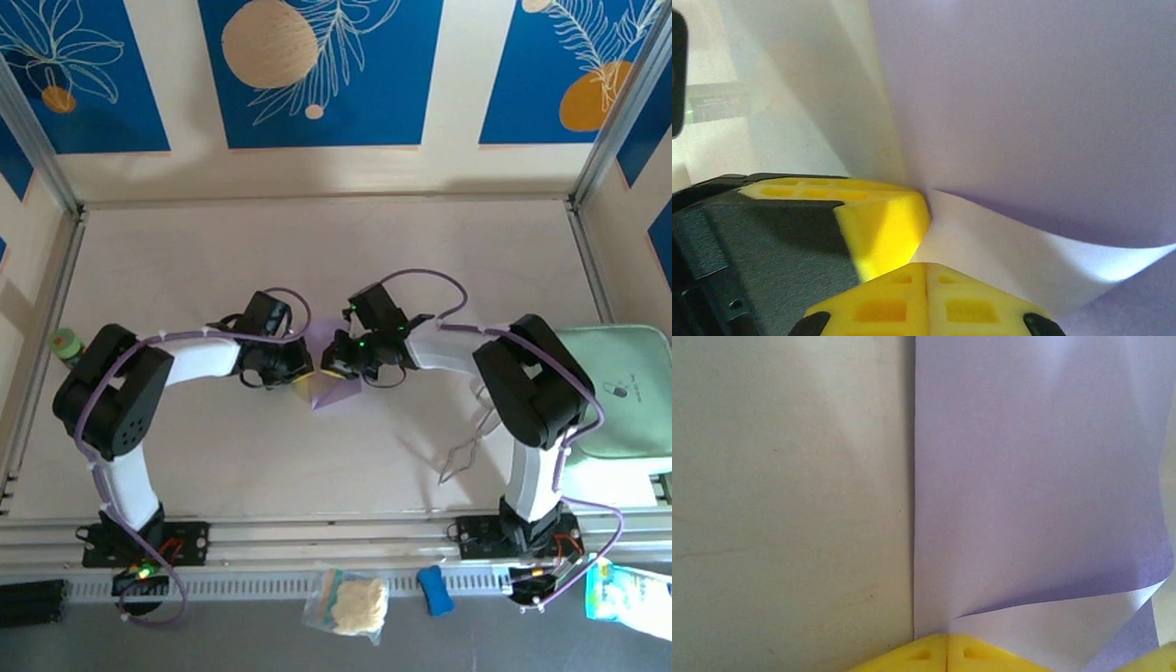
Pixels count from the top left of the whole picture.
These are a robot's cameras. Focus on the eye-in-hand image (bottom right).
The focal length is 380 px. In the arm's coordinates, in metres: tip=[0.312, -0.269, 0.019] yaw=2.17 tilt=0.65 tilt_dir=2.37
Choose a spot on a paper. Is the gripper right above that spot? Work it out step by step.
Paper: pixel (1047, 456)
Where the gripper would land: (942, 649)
Gap right in the picture ≈ 0.032 m
Gap up in the picture ≈ 0.046 m
Picture right, in the arm's axes = (cos(yaw), sin(yaw)) = (cos(2.17), sin(2.17)) = (-0.564, 0.826)
Picture up, in the arm's axes = (-sin(yaw), cos(yaw)) = (-0.826, -0.564)
Move = gap right · picture right + gap up · picture up = 0.032 · (-0.564, 0.826) + 0.046 · (-0.826, -0.564) = (-0.056, 0.000) m
Target = tip + move = (0.312, -0.269) + (-0.056, 0.000) = (0.256, -0.269) m
Length of the move = √((-0.056)² + 0.000²) = 0.056 m
Lined up (within 0.02 m)? 0.056 ≥ 0.02, so no
